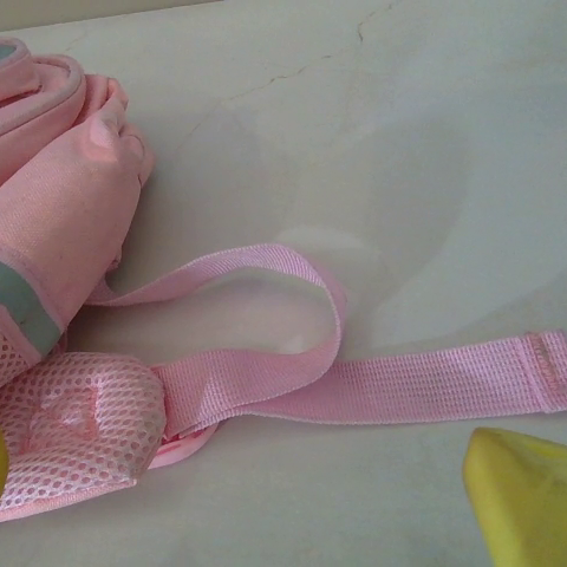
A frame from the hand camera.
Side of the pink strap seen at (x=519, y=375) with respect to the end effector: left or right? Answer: Right.
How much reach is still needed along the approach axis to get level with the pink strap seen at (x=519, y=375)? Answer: 52 mm.
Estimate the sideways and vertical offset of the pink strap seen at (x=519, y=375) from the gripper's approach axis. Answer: 92 mm to the right / 21 mm down.
